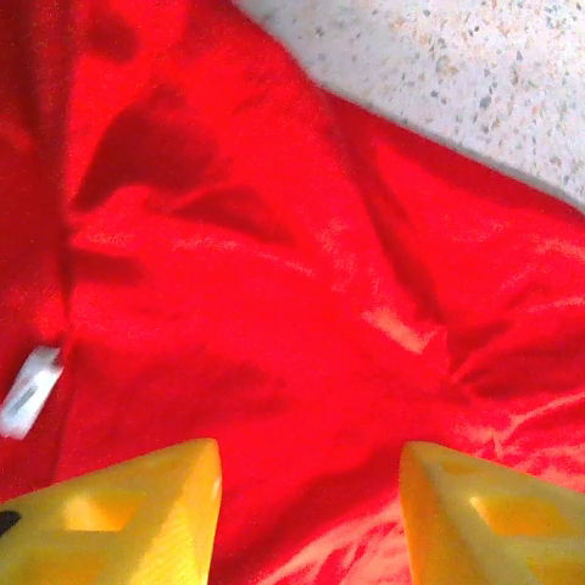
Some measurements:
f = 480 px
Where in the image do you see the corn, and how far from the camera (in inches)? not in view
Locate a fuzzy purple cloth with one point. not in this picture
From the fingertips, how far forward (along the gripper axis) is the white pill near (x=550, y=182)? white pill not found
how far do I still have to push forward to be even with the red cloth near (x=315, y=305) 3.5 inches
